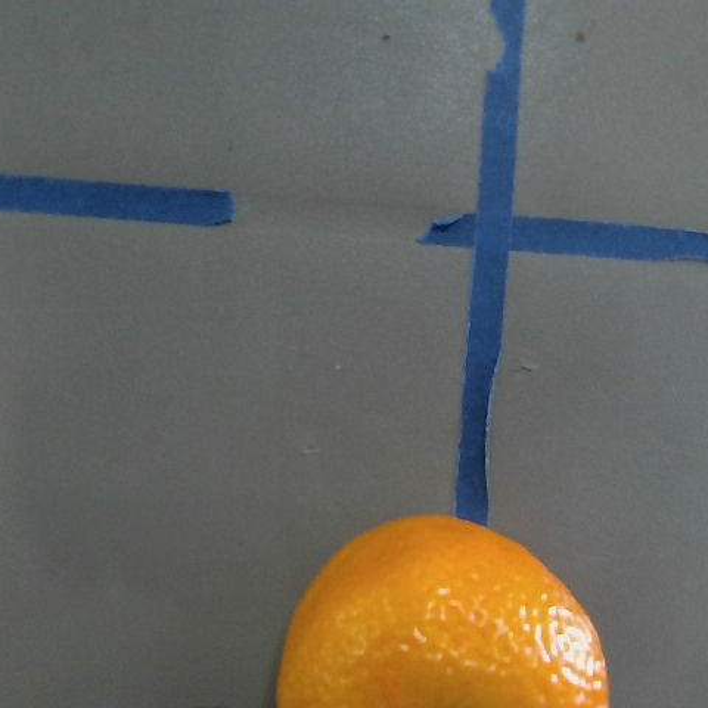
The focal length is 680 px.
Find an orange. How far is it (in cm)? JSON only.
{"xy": [431, 612], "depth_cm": 13.9}
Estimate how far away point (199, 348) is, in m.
0.188
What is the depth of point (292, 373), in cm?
18.8
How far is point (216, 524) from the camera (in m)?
0.186
